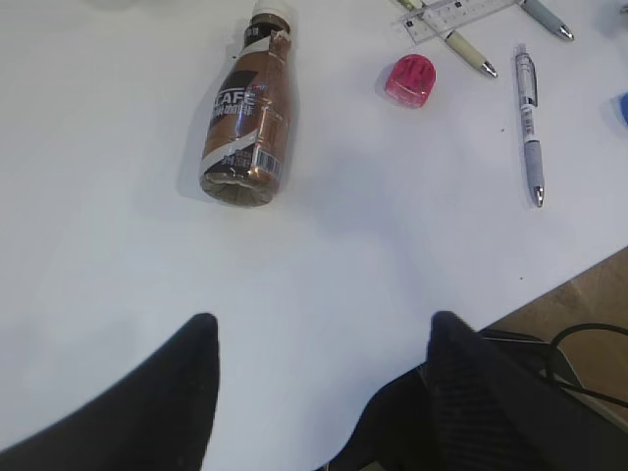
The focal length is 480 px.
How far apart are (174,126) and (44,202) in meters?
0.112

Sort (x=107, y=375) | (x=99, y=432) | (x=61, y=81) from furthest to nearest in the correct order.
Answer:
(x=61, y=81)
(x=107, y=375)
(x=99, y=432)

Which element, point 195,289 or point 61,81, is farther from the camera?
point 61,81

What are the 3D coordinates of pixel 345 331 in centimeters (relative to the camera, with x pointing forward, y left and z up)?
(35.6, -2.3, -8.2)

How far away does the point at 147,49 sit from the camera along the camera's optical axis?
1.338 ft

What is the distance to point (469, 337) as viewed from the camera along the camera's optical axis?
103mm

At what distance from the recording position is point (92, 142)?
0.382 m

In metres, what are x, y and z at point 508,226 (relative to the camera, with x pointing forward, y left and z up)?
(0.386, -0.154, -0.005)

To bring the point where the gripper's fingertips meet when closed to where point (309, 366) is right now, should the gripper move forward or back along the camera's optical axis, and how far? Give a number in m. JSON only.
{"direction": "forward", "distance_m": 0.227}

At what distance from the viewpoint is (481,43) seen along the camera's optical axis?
43.0cm

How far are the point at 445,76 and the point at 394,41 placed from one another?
0.054 m

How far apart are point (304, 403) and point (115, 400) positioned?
28.1cm

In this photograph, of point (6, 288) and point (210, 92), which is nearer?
point (6, 288)

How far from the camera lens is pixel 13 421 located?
32.6 cm

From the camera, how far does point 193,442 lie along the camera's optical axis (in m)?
0.101

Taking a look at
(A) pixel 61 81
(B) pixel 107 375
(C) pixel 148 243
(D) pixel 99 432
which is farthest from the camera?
(A) pixel 61 81

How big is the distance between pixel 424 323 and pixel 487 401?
0.934ft

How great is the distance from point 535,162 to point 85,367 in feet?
1.221

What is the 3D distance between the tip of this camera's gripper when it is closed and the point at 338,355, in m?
0.241

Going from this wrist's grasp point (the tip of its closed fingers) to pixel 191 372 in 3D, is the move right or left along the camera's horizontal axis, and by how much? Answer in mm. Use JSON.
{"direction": "left", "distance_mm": 27}

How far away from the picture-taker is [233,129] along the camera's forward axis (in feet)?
1.088

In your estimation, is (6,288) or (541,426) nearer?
(541,426)

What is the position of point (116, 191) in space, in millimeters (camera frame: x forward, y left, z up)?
(373, 153, 21)

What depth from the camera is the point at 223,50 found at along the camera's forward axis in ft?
1.352

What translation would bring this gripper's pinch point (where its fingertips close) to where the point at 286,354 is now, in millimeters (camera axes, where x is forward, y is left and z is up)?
(228, 23, -66)

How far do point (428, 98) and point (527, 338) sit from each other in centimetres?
76.7

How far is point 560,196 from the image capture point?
0.396 m
